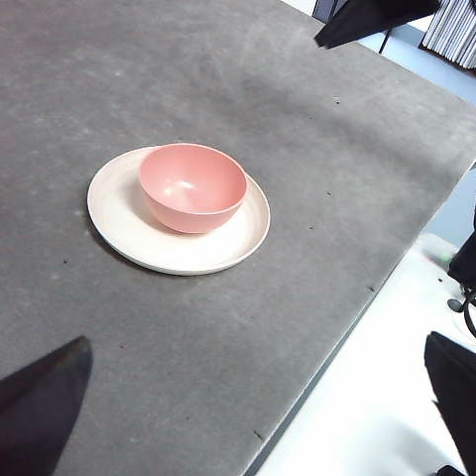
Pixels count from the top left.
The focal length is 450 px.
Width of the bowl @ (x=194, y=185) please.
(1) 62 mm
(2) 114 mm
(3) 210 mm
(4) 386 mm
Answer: 2
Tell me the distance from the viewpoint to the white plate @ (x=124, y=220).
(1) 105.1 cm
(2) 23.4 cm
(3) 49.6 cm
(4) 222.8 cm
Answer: 3
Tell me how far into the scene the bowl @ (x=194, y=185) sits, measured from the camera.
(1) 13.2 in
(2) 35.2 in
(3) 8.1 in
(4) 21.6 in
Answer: 4
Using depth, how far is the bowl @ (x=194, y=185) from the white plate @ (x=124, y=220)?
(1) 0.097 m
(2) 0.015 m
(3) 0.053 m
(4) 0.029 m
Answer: 1
